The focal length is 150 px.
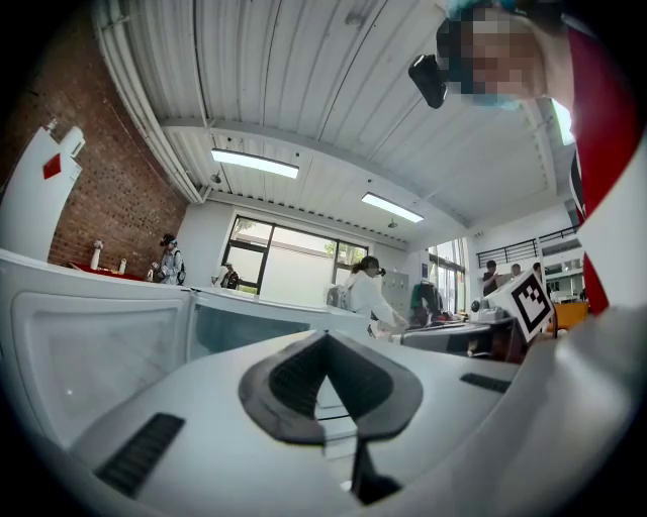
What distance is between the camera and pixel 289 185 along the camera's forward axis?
256.6 centimetres

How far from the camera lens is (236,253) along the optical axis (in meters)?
2.994

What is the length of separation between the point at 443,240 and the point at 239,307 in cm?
441.4

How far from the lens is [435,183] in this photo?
1.949m

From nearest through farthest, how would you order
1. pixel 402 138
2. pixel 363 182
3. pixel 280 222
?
pixel 402 138 < pixel 363 182 < pixel 280 222

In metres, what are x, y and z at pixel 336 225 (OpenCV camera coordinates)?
(0.273, -0.729, 3.603)

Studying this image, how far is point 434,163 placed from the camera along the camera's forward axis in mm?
1609

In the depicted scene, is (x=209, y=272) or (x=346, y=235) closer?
(x=209, y=272)

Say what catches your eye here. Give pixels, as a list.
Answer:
- open door (101, 344)

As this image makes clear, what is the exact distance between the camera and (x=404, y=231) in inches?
145.96

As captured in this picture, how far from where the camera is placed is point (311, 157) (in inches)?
75.02

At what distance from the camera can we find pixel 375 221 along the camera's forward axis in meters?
3.454

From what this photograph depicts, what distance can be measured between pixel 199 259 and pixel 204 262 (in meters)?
0.125

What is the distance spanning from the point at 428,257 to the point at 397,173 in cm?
382.2

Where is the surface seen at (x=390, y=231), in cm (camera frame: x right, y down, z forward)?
(175.5, -64.6, 384.4)

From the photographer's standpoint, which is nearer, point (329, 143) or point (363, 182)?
point (329, 143)

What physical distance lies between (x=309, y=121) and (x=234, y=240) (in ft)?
8.839

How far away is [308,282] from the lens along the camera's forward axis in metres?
3.457
